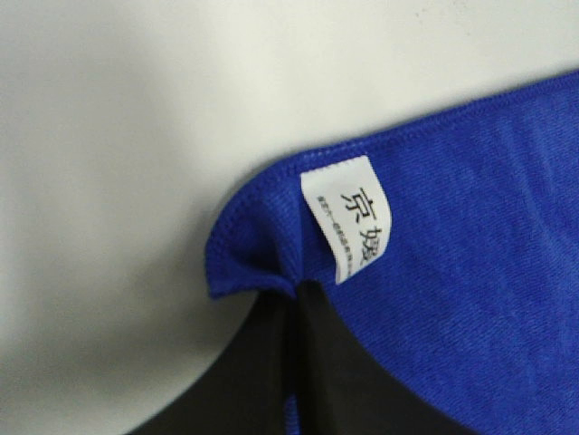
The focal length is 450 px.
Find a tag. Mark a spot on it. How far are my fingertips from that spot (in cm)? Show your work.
Where the fingertips would meet: at (287, 315), depth ~ 12.1 cm
Tag: at (342, 192), depth ~ 13.4 cm
Ahead = object depth - fingertip depth = 13.4 - 12.1 = 1.3 cm
Right of the fingertips ~ 1.6 cm
Down from the fingertips ~ -3.3 cm
Total distance = sqrt(ahead**2 + right**2 + down**2) = sqrt(1.3**2 + 1.6**2 + (-3.3)**2) = 3.9 cm
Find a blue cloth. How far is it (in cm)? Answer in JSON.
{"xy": [465, 310], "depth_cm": 15.8}
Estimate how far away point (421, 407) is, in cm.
6.6
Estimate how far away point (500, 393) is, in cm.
16.3
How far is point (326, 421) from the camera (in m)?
0.06
